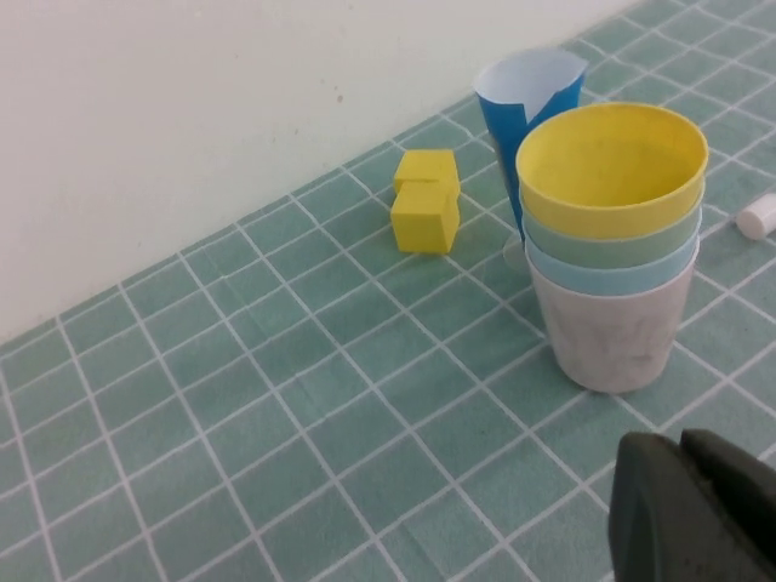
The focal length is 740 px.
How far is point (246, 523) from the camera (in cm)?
38.9
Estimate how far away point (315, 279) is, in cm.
51.8
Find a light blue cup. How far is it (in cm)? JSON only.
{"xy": [634, 279], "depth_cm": 32.3}
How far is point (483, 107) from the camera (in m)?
0.404
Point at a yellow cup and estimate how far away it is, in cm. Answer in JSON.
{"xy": [608, 170], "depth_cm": 36.5}
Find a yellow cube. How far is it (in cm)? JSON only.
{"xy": [424, 212], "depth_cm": 48.8}
